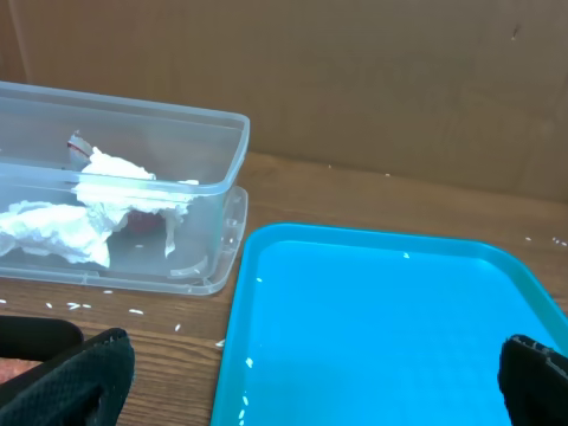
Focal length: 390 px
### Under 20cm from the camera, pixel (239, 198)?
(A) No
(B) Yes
A

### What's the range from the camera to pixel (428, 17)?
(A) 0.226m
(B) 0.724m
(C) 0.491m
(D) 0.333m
C

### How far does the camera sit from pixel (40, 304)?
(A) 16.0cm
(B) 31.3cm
B

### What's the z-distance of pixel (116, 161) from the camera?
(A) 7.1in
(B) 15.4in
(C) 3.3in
B

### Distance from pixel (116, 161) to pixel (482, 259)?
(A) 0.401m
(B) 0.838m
A

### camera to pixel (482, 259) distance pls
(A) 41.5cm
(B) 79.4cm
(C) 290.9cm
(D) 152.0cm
A

